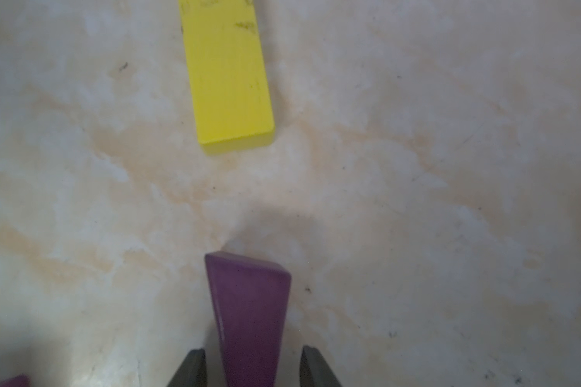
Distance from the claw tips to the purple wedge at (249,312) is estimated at 3.3 centimeters.
